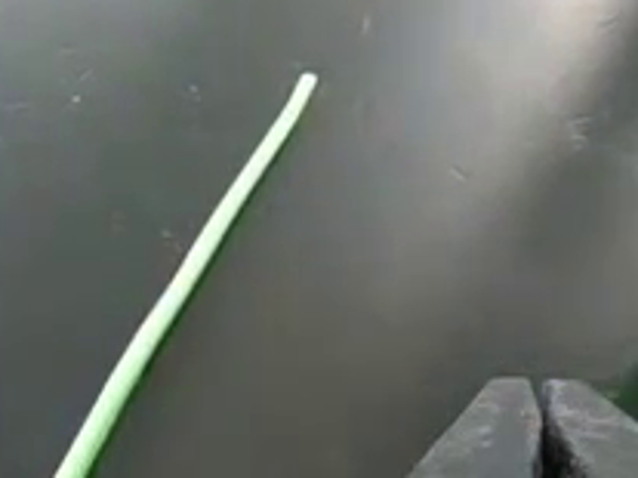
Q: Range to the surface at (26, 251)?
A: The surface at (26, 251) sits about 0.214 metres away.
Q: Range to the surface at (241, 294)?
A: The surface at (241, 294) sits about 0.221 metres away.
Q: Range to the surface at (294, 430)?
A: The surface at (294, 430) sits about 0.204 metres away.
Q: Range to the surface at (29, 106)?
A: The surface at (29, 106) sits about 0.237 metres away.
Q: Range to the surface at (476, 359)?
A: The surface at (476, 359) sits about 0.225 metres away.
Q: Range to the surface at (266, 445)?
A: The surface at (266, 445) sits about 0.200 metres away.
